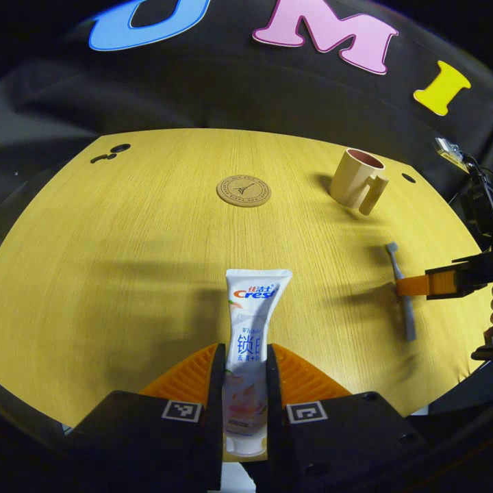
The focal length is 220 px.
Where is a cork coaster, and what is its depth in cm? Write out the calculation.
Pixel: (244, 190)
Endpoints: (216, 191), (270, 191)
Size in pixels = 270 - 216 = 54 px
Actual size: about 8.7 cm
Distance from the camera = focal length * actual size / size in pixels = 220 * 8.7 / 54 = 35.4 cm
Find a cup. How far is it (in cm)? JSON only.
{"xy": [359, 183], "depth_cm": 31.6}
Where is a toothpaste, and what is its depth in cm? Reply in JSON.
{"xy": [256, 286], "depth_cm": 14.8}
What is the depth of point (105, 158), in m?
0.375
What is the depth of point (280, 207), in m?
0.326
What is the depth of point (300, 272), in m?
0.255
